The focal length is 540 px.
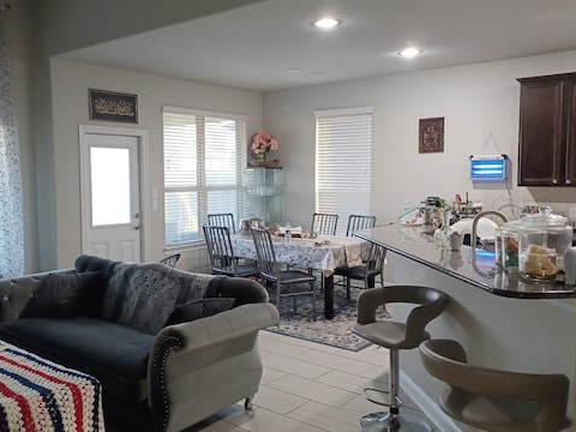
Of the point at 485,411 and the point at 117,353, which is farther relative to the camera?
the point at 117,353

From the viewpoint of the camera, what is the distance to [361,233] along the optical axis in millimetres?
4285

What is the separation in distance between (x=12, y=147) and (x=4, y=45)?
1.01 m

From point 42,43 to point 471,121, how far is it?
15.6 ft

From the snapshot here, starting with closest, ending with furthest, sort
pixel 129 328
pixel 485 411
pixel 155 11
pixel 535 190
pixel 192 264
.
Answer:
pixel 485 411 < pixel 129 328 < pixel 155 11 < pixel 535 190 < pixel 192 264

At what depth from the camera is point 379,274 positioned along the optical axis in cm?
614

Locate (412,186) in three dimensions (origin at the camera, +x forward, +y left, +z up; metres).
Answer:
(6.73, -1.51, 0.36)

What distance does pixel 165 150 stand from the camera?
669cm

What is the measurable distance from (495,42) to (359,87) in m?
2.11

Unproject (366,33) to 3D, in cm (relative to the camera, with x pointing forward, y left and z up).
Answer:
(470, -67, 157)

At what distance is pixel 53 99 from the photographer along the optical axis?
5.40m

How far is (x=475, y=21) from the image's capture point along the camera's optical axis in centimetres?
445

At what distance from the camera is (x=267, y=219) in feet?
26.2

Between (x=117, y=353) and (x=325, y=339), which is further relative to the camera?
(x=325, y=339)

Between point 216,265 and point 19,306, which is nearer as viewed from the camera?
point 19,306

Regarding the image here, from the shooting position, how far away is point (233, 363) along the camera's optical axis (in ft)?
10.5

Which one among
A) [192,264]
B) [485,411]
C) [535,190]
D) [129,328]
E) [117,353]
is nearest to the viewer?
[485,411]

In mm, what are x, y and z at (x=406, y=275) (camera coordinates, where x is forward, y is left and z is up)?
(3935, -842, -426)

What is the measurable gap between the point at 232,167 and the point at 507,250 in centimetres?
568

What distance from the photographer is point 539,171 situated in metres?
5.63

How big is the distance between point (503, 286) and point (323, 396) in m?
1.91

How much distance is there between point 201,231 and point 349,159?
2.22 metres

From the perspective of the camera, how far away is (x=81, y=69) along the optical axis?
5.63 meters
